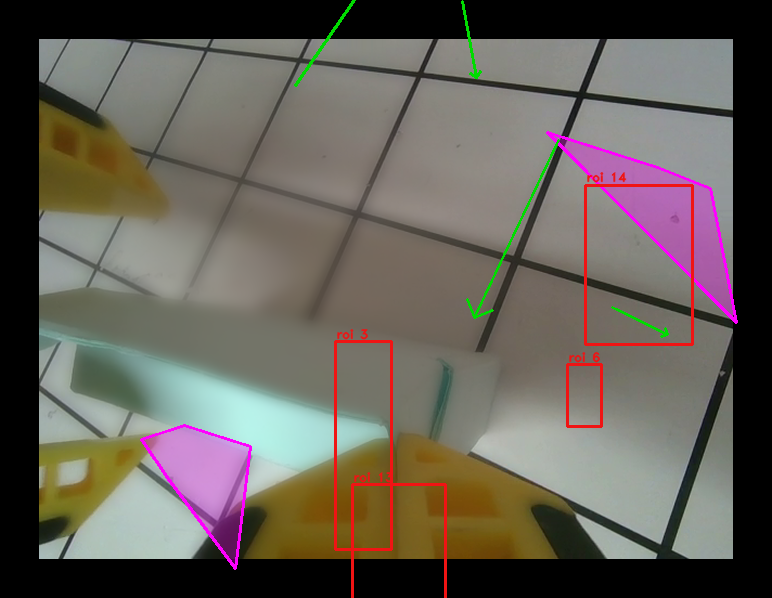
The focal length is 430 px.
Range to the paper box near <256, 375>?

about 10.4 cm

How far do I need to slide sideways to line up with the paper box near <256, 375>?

left 3.4 cm

